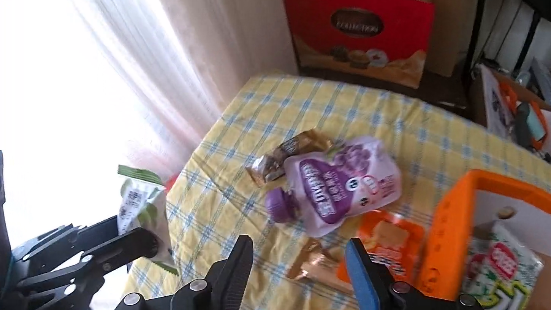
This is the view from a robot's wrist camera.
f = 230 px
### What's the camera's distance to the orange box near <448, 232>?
Seen from the camera, the orange box near <448, 232> lies at a depth of 13.6 cm.

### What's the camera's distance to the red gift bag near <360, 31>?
Seen from the camera, the red gift bag near <360, 31> lies at a depth of 42.4 cm.

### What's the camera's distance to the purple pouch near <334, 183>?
Seen from the camera, the purple pouch near <334, 183> lies at a depth of 20.7 cm.

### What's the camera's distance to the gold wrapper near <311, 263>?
Seen from the camera, the gold wrapper near <311, 263> lies at a depth of 18.4 cm.

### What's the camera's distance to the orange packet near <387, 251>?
Seen from the camera, the orange packet near <387, 251> lies at a depth of 16.7 cm.

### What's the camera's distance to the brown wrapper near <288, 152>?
Seen from the camera, the brown wrapper near <288, 152> lies at a depth of 22.6 cm.

